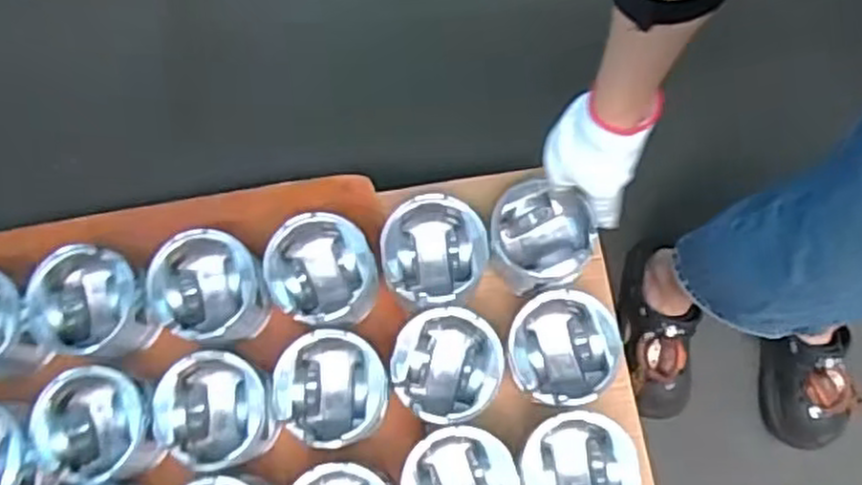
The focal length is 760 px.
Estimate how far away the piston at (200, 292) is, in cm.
79.6
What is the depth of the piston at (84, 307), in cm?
80.9
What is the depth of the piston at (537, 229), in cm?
81.9
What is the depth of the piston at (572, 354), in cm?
77.3
